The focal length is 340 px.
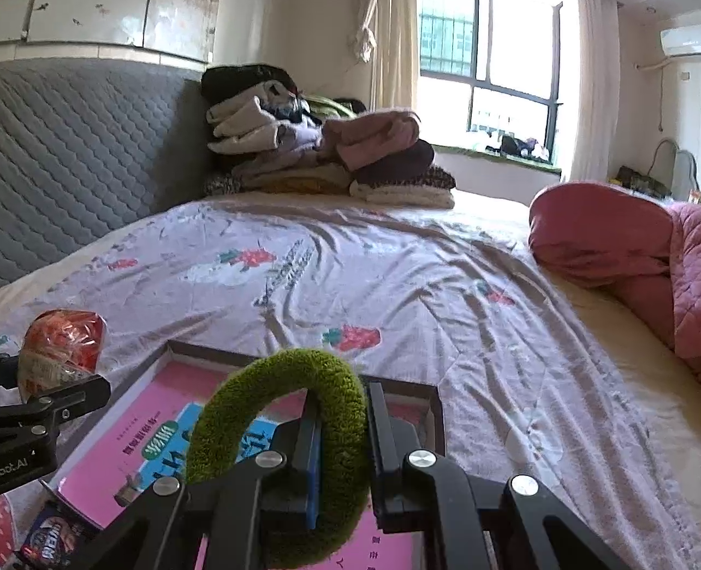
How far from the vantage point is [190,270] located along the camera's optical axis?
0.557 m

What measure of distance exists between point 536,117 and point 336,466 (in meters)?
3.811

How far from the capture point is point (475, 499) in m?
0.061

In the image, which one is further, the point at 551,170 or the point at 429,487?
the point at 551,170

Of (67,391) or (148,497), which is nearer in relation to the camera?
(148,497)

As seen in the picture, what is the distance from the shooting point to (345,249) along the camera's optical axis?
2.209 feet

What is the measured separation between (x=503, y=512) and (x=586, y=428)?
12.76 inches

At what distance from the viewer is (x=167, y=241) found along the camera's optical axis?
26.89 inches

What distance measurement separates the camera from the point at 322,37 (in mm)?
2238

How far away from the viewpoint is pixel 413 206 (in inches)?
45.13

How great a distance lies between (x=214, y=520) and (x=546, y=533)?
6.7 centimetres

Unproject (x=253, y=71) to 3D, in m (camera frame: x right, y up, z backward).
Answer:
(-0.413, 0.933, -1.202)

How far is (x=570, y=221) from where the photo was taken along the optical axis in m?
0.652

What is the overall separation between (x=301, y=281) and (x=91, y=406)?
1.398 feet

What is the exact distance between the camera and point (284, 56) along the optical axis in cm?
236.8

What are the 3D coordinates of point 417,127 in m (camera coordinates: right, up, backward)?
(0.241, 0.572, -1.105)

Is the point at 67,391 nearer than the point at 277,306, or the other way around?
the point at 67,391

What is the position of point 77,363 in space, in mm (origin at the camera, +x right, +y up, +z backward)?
(-147, -39, -132)

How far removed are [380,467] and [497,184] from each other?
9.644 ft

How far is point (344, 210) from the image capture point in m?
0.919

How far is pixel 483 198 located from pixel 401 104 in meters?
1.281

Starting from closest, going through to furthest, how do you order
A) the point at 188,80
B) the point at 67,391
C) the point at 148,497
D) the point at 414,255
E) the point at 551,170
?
the point at 148,497 → the point at 67,391 → the point at 414,255 → the point at 188,80 → the point at 551,170

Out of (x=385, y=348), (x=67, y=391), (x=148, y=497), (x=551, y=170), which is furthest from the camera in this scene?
(x=551, y=170)
